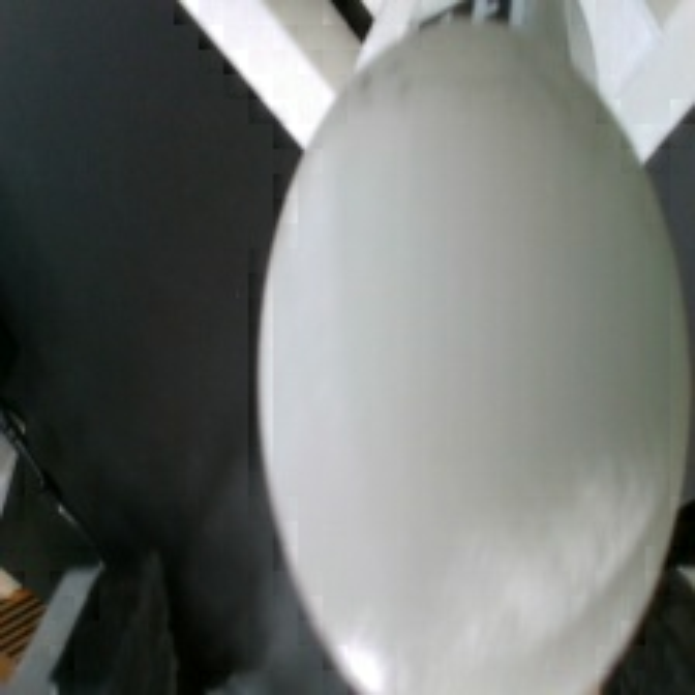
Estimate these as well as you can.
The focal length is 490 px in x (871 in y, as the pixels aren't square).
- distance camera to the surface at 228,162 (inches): 9.2
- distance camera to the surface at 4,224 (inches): 11.1
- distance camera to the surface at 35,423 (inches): 14.4
